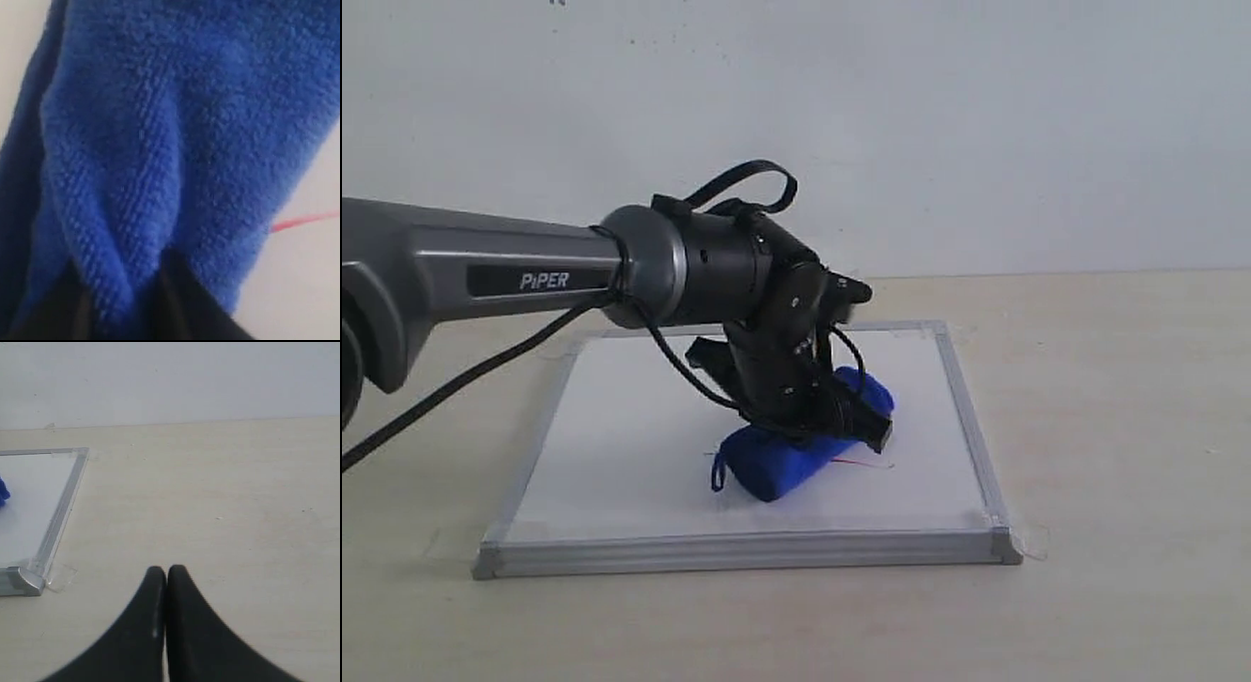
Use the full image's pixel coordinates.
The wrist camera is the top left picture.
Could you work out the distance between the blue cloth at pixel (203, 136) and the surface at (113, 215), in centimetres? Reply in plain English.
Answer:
A straight line from the blue cloth at pixel (203, 136) to the surface at (113, 215) would be 2.7 centimetres long.
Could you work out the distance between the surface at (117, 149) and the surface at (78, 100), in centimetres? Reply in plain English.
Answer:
A straight line from the surface at (117, 149) to the surface at (78, 100) would be 1.6 centimetres long.
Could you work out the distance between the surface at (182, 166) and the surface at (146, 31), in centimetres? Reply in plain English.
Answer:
A straight line from the surface at (182, 166) to the surface at (146, 31) would be 3.0 centimetres long.
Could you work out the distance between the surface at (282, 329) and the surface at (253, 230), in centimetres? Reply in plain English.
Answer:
A straight line from the surface at (282, 329) to the surface at (253, 230) would be 4.0 centimetres long.
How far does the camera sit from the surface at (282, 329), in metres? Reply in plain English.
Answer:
The surface at (282, 329) has a depth from the camera of 0.147 metres.
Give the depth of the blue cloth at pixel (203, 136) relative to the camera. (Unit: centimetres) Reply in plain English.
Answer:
The range from the camera to the blue cloth at pixel (203, 136) is 11.7 centimetres.
